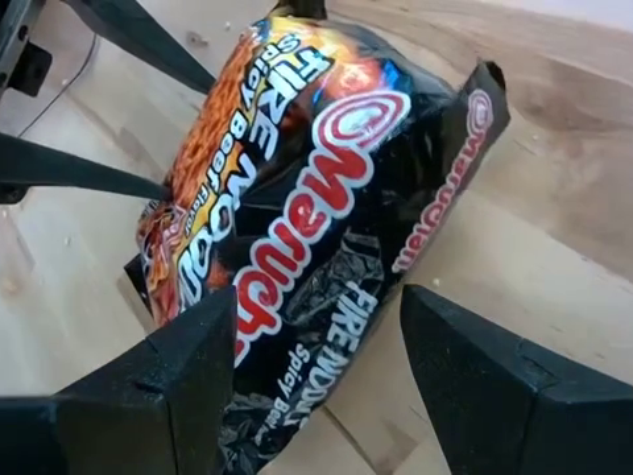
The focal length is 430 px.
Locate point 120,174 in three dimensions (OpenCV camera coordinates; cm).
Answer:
(-8.2, -2.6, 17.3)

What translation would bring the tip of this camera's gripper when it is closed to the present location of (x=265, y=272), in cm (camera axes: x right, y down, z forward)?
(-1.9, -0.8, 2.0)

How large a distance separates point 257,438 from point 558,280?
0.335 feet

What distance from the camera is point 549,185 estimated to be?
0.12 meters

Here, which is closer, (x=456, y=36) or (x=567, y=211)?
(x=567, y=211)

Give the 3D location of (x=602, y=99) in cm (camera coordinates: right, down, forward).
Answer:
(7.7, -3.7, 12.1)

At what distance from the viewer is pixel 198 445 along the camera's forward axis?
0.07m

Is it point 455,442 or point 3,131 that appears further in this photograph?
point 3,131

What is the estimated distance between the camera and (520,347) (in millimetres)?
76

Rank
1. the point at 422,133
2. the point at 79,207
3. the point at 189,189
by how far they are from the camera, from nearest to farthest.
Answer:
the point at 422,133
the point at 189,189
the point at 79,207

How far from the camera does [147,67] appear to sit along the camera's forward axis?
0.24 meters

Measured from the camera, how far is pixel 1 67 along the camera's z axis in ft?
0.50

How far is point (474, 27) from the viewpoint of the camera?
0.14 meters

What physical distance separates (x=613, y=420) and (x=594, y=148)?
0.09m

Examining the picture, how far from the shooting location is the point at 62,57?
30.0 centimetres

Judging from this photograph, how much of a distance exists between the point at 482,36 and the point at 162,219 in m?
0.13

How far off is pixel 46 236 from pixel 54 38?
0.530 feet

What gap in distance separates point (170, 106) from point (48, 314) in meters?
0.15

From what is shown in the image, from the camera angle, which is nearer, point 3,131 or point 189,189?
point 189,189

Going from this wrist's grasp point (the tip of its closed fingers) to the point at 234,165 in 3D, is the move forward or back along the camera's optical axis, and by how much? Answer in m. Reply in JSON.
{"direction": "forward", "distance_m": 0.035}

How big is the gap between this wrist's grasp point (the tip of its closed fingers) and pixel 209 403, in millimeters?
42

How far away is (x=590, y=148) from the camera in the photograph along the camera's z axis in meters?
0.12

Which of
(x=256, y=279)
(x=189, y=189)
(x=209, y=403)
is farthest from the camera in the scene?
(x=189, y=189)

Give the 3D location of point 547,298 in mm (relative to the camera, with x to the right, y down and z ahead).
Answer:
(62, 16, 119)

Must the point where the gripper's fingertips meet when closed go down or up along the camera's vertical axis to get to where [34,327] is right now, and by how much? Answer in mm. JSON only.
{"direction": "down", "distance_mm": 38}

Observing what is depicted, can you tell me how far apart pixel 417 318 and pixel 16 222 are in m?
0.31

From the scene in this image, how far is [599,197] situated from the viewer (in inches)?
4.61
